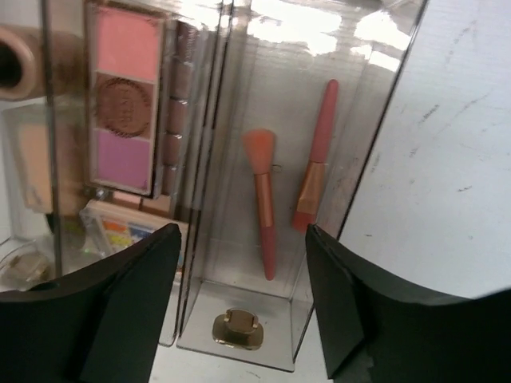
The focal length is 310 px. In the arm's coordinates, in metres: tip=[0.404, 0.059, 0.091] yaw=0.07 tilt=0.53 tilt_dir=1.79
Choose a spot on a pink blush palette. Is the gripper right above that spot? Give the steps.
Pink blush palette: at (128, 67)
Going straight down, the gripper lands at: (255, 184)
Error right in the picture: about -0.065 m
Error up in the picture: about 0.074 m
Picture right, in the arm's axes = (cos(yaw), sin(yaw)) = (cos(0.07), sin(0.07)) = (0.998, 0.070)
Picture up, in the arm's axes = (-sin(yaw), cos(yaw)) = (-0.070, 0.998)
Move = error right * picture right + error up * picture up = -0.065 * (0.998, 0.070) + 0.074 * (-0.070, 0.998) = (-0.070, 0.069) m
Target = tip + move = (0.404, 0.059) + (-0.070, 0.069) = (0.334, 0.128) m
Length of the move = sqrt((-0.070)^2 + 0.069^2) = 0.098 m
Lined up (within 0.02 m)? 0.098 >= 0.02, so no
